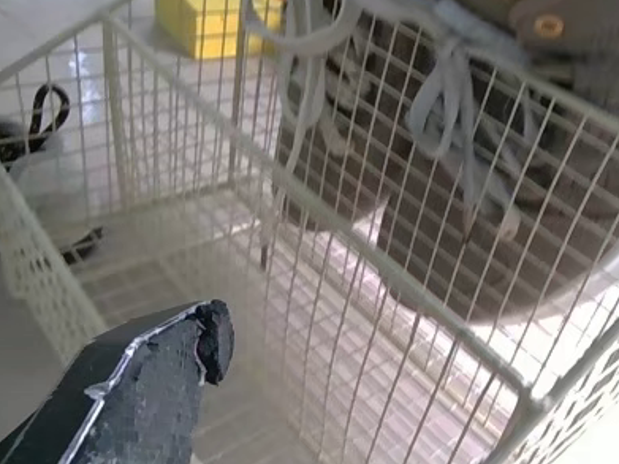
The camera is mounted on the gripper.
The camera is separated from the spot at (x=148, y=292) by 34 cm.
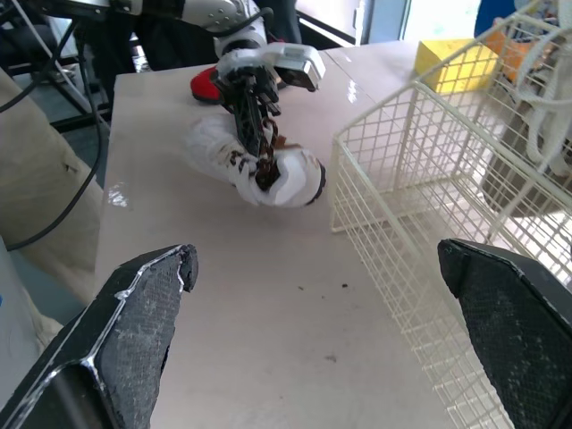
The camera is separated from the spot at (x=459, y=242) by 9 cm.
